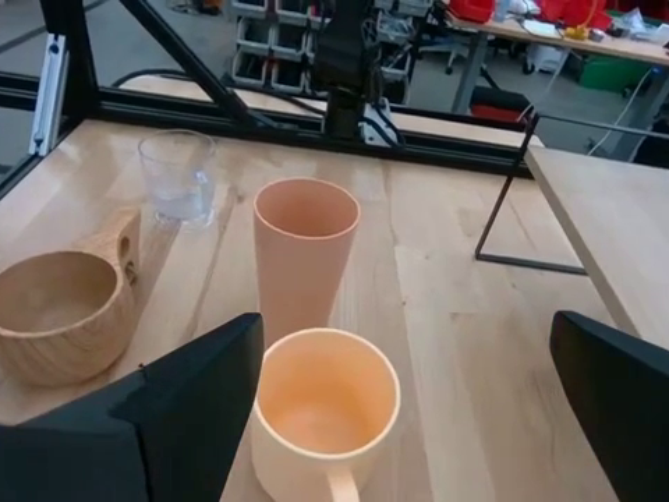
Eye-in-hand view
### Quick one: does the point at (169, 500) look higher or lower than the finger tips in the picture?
Lower.

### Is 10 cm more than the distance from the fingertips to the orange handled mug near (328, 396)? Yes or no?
No.

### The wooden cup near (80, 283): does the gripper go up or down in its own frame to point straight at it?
down

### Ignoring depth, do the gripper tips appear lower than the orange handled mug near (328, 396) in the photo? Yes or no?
No.

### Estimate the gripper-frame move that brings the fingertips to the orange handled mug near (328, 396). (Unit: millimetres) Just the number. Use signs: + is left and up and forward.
[+36, -151, +167]

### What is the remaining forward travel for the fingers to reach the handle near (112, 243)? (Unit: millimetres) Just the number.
238

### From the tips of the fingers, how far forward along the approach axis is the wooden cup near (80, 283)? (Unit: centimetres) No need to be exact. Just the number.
22

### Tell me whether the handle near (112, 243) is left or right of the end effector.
left

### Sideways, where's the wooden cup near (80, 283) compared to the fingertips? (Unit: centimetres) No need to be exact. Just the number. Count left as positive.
+23

